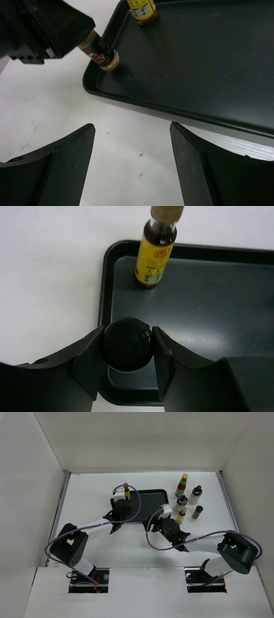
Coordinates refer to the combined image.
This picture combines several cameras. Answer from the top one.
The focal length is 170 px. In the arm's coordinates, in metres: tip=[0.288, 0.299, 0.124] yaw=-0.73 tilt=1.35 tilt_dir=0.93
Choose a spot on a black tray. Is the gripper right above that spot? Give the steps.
Black tray: at (201, 64)
Where the gripper would land: (164, 147)
Gap right in the image ≈ 0.070 m
Gap up in the image ≈ 0.118 m
Image right, in the arm's axes = (cos(yaw), sin(yaw)) = (cos(-0.73), sin(-0.73)) = (0.745, -0.667)
Image up, in the arm's axes = (-sin(yaw), cos(yaw)) = (0.667, 0.745)
Move = gap right × image right + gap up × image up = 0.070 × (0.745, -0.667) + 0.118 × (0.667, 0.745) = (0.131, 0.041) m
Goal = tip + move = (0.288, 0.299) + (0.131, 0.041) = (0.419, 0.340) m
Distance to move = √(0.131² + 0.041²) = 0.137 m
Lined up (within 0.02 m)? 0.137 ≥ 0.02, so no
